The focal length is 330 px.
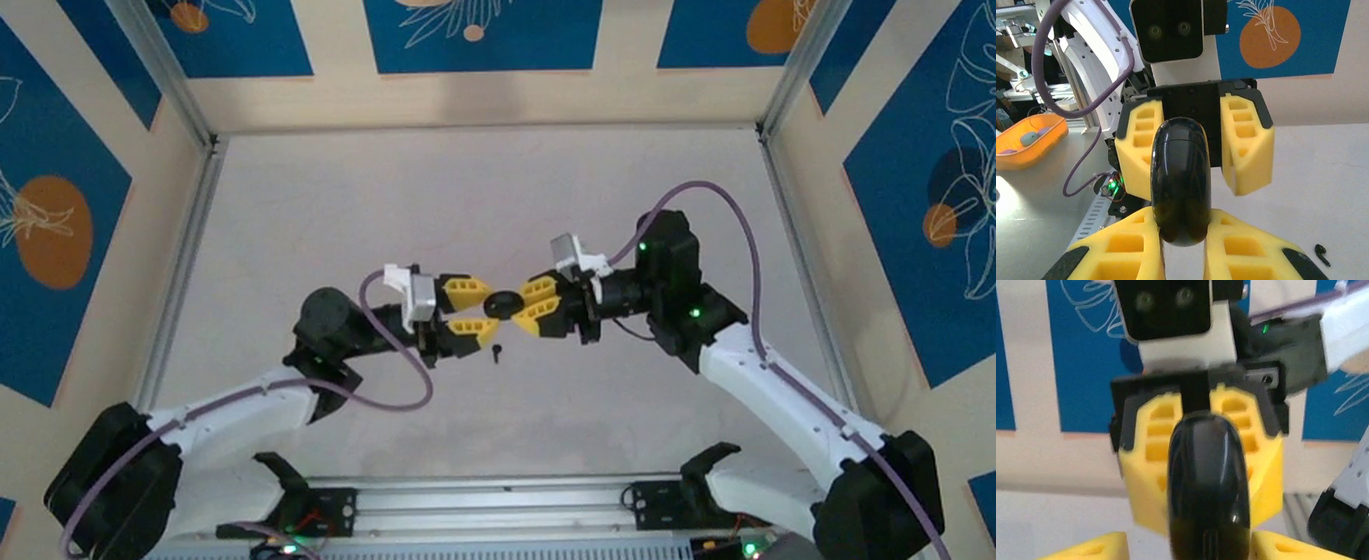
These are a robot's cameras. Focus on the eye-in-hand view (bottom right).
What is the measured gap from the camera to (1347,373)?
64.7cm

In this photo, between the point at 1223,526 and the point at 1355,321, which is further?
the point at 1355,321

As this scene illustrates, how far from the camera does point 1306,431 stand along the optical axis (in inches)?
27.10

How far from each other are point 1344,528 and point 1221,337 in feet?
0.98

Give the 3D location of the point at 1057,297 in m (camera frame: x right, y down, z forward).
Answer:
(-0.260, -0.256, 0.684)

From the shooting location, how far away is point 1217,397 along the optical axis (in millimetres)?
148

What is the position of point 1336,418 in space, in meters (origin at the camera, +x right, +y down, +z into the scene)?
(0.318, -0.004, 0.673)

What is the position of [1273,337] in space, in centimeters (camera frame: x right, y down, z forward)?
(6.9, -6.3, 25.0)

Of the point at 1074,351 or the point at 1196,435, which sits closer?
the point at 1196,435

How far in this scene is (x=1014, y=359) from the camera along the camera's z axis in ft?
2.39

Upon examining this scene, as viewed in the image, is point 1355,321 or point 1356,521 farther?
point 1356,521

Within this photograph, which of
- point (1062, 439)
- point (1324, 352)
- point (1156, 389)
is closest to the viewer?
point (1156, 389)

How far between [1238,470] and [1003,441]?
2.737 ft

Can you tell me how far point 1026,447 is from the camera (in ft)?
2.55

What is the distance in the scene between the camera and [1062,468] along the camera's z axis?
2.551 feet

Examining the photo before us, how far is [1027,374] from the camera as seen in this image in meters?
0.73

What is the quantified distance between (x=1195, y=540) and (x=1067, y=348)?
709mm

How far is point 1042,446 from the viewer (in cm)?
77.1

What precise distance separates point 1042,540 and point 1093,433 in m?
0.26

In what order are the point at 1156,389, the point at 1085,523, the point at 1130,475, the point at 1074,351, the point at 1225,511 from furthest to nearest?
the point at 1074,351 > the point at 1085,523 > the point at 1156,389 > the point at 1130,475 > the point at 1225,511

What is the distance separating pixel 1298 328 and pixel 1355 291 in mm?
92

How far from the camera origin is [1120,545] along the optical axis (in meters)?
0.08

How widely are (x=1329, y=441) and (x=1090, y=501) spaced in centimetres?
52.5
